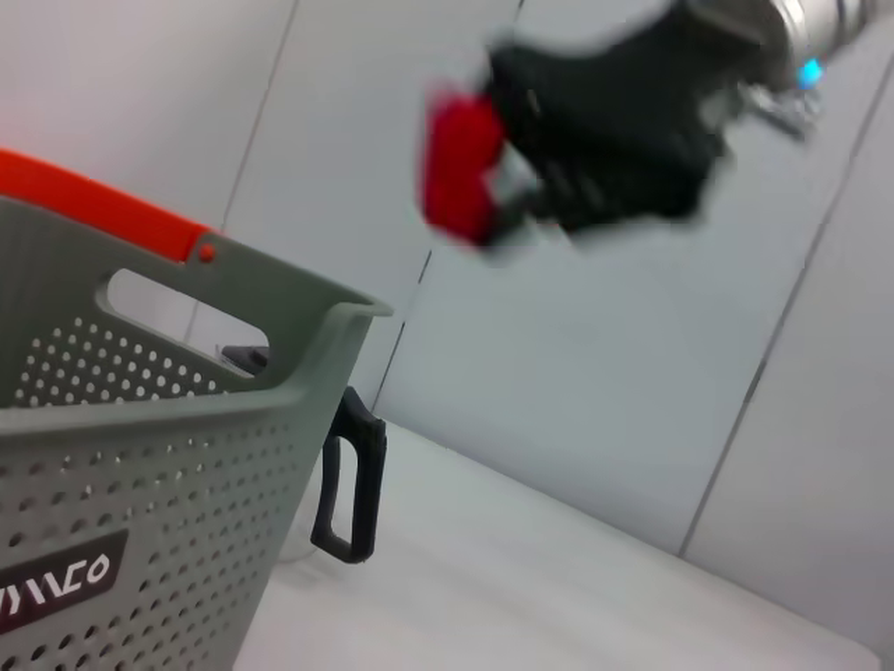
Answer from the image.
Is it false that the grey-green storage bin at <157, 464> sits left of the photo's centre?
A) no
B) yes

A)

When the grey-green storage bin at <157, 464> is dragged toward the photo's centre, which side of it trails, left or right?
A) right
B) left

B)

